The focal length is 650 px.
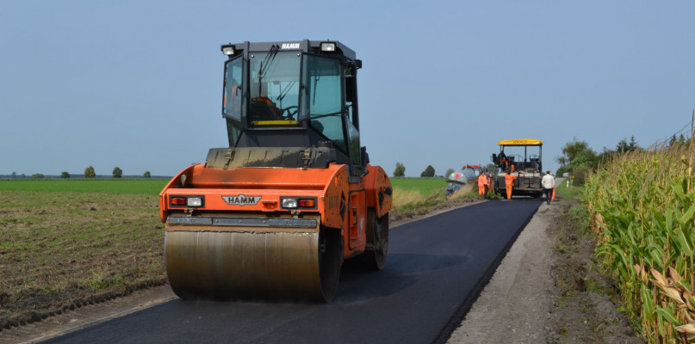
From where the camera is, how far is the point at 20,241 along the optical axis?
42.8 feet

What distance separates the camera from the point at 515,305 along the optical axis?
7.13 metres

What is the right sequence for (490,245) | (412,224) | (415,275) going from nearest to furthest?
(415,275)
(490,245)
(412,224)

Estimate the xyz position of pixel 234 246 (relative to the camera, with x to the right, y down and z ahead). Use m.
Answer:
(-1.14, 0.75, 6.57)

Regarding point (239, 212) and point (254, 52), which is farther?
point (254, 52)

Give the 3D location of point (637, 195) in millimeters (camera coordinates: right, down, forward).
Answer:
(3246, 265, 7270)

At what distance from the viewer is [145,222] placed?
18031mm

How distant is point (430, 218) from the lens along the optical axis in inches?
759

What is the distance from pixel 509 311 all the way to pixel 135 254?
653 cm

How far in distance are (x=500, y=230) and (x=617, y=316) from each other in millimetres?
8827

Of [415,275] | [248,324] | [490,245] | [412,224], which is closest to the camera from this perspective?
[248,324]

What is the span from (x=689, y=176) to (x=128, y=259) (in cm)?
813

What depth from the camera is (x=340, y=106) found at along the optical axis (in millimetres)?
8227

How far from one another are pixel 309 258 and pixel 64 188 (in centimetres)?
5044

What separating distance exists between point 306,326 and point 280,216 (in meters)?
1.20

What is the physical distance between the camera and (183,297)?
23.2 feet

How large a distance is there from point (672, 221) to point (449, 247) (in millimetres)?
7053

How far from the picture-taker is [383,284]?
8.38m

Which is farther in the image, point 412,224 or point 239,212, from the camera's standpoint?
point 412,224

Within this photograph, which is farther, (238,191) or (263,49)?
(263,49)

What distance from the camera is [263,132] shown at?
8.16m

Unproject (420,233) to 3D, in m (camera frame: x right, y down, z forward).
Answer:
(1.64, 1.38, 14.55)

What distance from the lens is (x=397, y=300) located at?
7285mm
